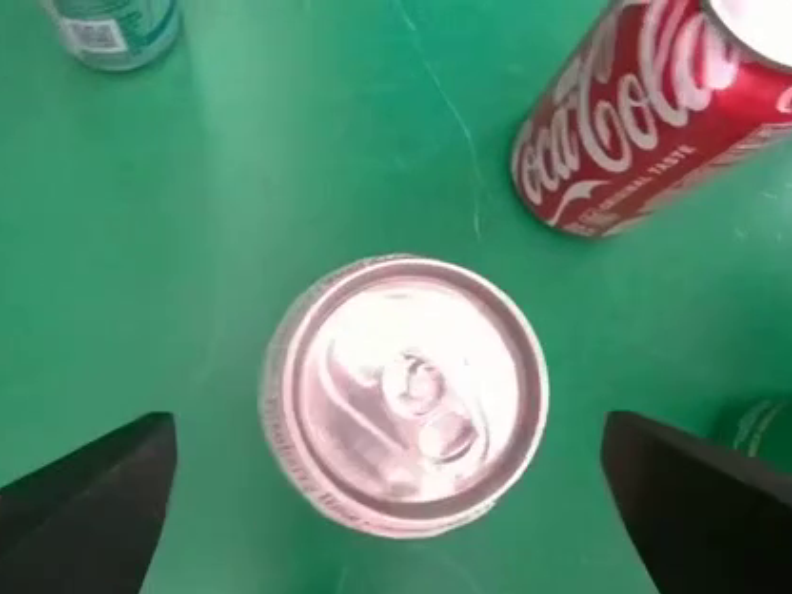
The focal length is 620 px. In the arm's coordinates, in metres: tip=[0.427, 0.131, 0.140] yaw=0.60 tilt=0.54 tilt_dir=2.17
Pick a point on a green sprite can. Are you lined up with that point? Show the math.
Green sprite can: pixel (117, 31)
Spot straight below the gripper: (398, 444)
Error right in the picture ~ -0.099 m
Error up in the picture ~ 0.155 m
Picture right, in the arm's axes = (cos(yaw), sin(yaw)) = (cos(0.60), sin(0.60)) = (0.825, 0.565)
Picture up, in the arm's axes = (-sin(yaw), cos(yaw)) = (-0.565, 0.825)
Move = error right * picture right + error up * picture up = -0.099 * (0.825, 0.565) + 0.155 * (-0.565, 0.825) = (-0.169, 0.072) m
Target = tip + move = (0.427, 0.131) + (-0.169, 0.072) = (0.258, 0.203) m
Length of the move = sqrt((-0.169)**2 + 0.072**2) = 0.184 m
Lined up (within 0.02 m)? 0.184 >= 0.02, so no
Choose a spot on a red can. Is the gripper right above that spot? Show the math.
Red can: pixel (693, 79)
Spot straight below the gripper: (398, 444)
Error right in the picture ~ 0.078 m
Error up in the picture ~ 0.092 m
Picture right, in the arm's axes = (cos(yaw), sin(yaw)) = (cos(0.60), sin(0.60)) = (0.825, 0.565)
Picture up, in the arm's axes = (-sin(yaw), cos(yaw)) = (-0.565, 0.825)
Move = error right * picture right + error up * picture up = 0.078 * (0.825, 0.565) + 0.092 * (-0.565, 0.825) = (0.012, 0.120) m
Target = tip + move = (0.427, 0.131) + (0.012, 0.120) = (0.439, 0.251) m
Length of the move = sqrt(0.012**2 + 0.120**2) = 0.121 m
Lined up (within 0.02 m)? 0.121 >= 0.02, so no
